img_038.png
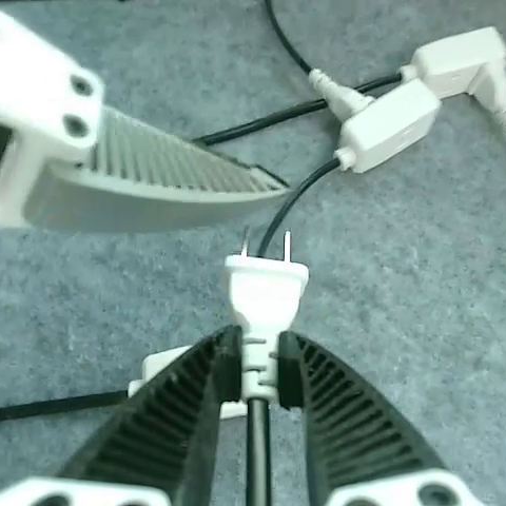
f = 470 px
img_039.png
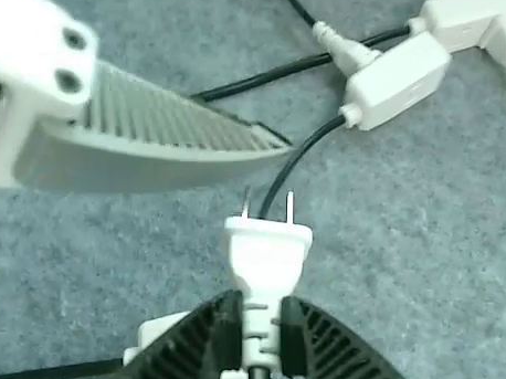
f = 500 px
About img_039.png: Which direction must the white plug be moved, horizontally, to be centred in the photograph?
left
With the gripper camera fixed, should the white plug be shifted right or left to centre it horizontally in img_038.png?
left
